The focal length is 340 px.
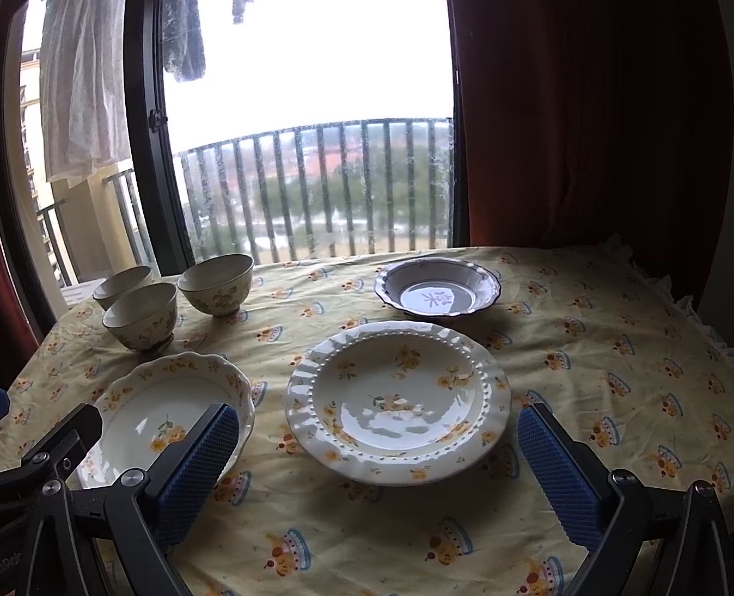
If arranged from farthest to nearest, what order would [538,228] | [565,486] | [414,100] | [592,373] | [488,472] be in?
[414,100] > [538,228] > [592,373] > [488,472] > [565,486]

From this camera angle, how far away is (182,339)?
44.3cm

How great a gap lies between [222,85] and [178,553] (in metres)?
0.880

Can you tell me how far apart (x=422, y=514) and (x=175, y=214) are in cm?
87.5

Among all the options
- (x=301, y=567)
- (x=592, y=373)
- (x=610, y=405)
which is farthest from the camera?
(x=592, y=373)

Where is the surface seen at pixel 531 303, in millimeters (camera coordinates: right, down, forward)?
(243, 7, 455)

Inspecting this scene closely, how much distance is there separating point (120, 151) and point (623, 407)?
6.035ft

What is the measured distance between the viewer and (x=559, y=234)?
588 mm

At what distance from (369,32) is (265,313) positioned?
65.7 cm

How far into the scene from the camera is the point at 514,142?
1.761 feet

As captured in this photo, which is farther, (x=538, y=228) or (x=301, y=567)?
(x=538, y=228)

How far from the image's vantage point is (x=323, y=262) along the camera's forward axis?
643mm

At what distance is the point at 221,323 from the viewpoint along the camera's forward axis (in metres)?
0.477

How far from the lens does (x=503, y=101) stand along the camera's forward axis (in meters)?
0.504

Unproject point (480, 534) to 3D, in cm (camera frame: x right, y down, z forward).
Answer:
(8.3, 17.4, 19.2)

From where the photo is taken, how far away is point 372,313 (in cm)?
47.2

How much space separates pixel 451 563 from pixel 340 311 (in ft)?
1.185

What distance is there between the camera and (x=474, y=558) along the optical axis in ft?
0.574

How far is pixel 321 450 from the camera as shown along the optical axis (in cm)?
24.0

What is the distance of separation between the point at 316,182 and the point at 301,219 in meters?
0.101

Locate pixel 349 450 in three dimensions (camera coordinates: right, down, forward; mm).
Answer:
(-14, 118, 240)

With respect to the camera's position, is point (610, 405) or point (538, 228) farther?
point (538, 228)

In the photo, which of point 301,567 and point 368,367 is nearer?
point 301,567
